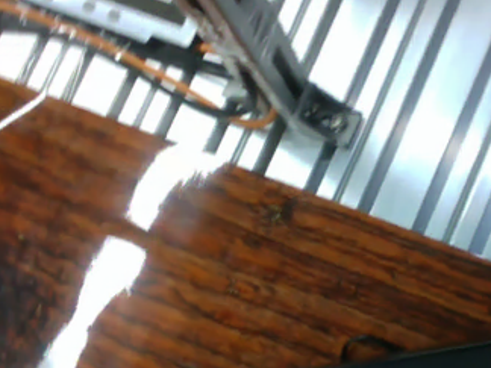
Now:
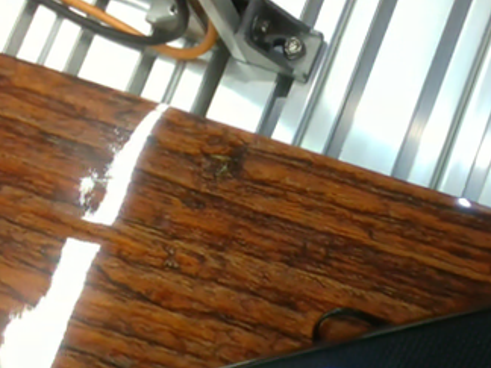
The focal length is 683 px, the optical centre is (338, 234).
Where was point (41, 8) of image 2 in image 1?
[139, 79]
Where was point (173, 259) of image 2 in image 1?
[234, 287]
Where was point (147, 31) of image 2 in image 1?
[222, 105]
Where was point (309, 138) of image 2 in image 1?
[348, 192]
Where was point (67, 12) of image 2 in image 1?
[159, 86]
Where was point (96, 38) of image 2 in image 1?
[182, 106]
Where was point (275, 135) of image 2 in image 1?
[320, 190]
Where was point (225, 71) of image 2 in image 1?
[282, 138]
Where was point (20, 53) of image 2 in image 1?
[121, 115]
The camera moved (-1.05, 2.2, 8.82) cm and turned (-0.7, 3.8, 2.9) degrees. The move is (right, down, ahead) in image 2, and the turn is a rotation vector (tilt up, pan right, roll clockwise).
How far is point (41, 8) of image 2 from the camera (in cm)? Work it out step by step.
Same point in image 1: (139, 79)
Lens distortion: small
Without the rotation = (139, 79) rotated by (0.7, -3.8, -2.9) degrees = (80, 78)
Disparity in y = 78 - 8 = 70 px
Pixels from centre = 78 - 234 = -156 px
Depth = (focal length * move down - pixels from centre * move ahead) / disparity = (683 * 2.2 - (-156) * 8.82) / 70 = (1502.6 - (-1375.92)) / 70 = 2878.52 / 70 = 41.1 cm
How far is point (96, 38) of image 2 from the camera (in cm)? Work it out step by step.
Same point in image 1: (182, 106)
Lens distortion: small
Without the rotation = (182, 106) rotated by (0.7, -3.8, -2.9) degrees = (126, 104)
Disparity in y = 104 - 38 = 66 px
Pixels from centre = 104 - 234 = -130 px
Depth = (focal length * move down - pixels from centre * move ahead) / disparity = (683 * 2.2 - (-130) * 8.82) / 66 = (1502.6 - (-1146.6)) / 66 = 2649.2 / 66 = 40.1 cm
